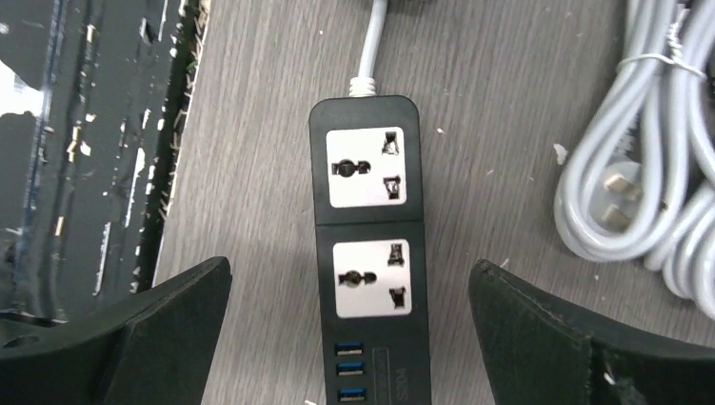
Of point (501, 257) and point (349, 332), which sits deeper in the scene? Point (501, 257)
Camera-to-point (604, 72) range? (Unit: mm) 211 mm
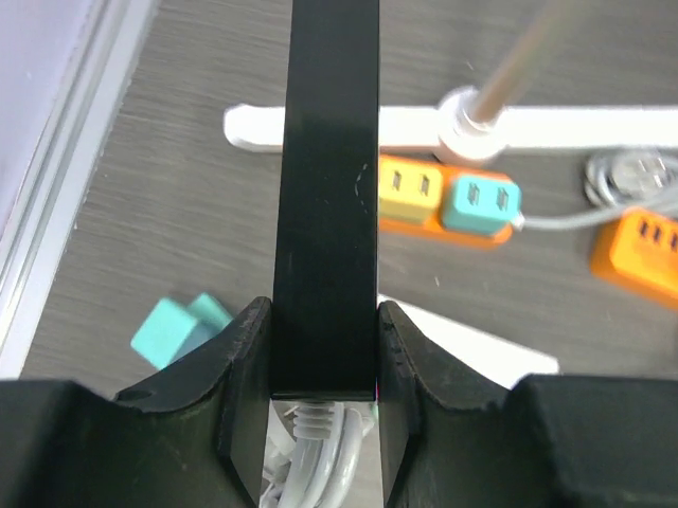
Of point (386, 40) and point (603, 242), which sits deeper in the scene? Point (386, 40)
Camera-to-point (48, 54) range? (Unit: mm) 412 mm
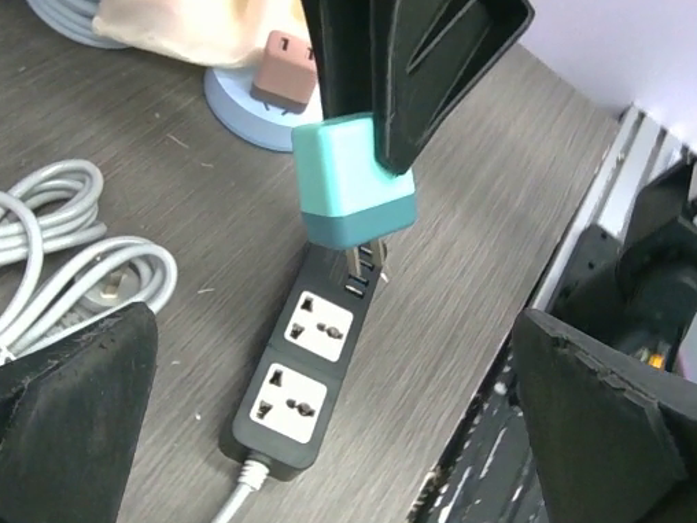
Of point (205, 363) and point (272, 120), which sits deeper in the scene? Point (272, 120)
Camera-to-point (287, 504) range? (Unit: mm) 321 mm
